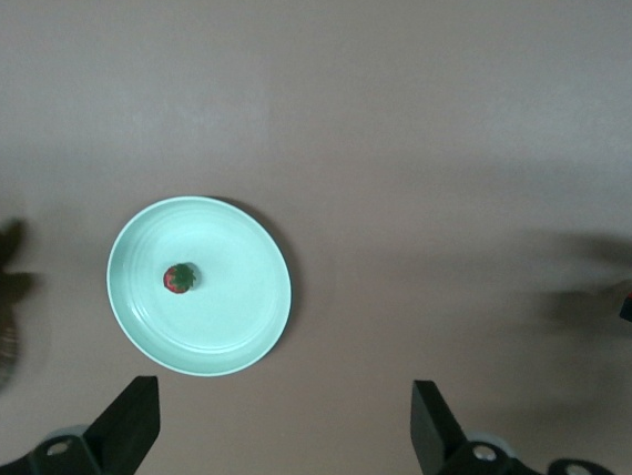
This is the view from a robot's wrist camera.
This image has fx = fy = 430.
Q1. What is the distance between the camera and the spot at pixel column 67, row 260? Report lengths in cm.
A1. 48.0 cm

Q2. Give me the range from the camera to the mint plate at column 237, row 325. Report lengths in cm.
A2. 47.4 cm

Q3. Any idea how far the mint plate at column 237, row 325 is from the spot at pixel column 397, row 311? Report lengths in cm.
A3. 17.5 cm

Q4. Which lies at a shorter distance from the camera: the spot at pixel column 139, row 383 or the spot at pixel column 272, row 260?
A4. the spot at pixel column 139, row 383

Q5. How far is the spot at pixel column 397, row 311 from where the picture was taken? Report lengths in cm.
A5. 46.4 cm

Q6. Say whether the spot at pixel column 89, row 120 is located less than 20 cm from the camera that shot this.
A6. no

Q7. So how far away from us is the spot at pixel column 245, row 209 in this picture? Report lengths in cm.
A7. 45.3 cm

Q8. Tell me the distance between the camera and the spot at pixel column 434, row 131. Report lengths in cm.
A8. 42.2 cm

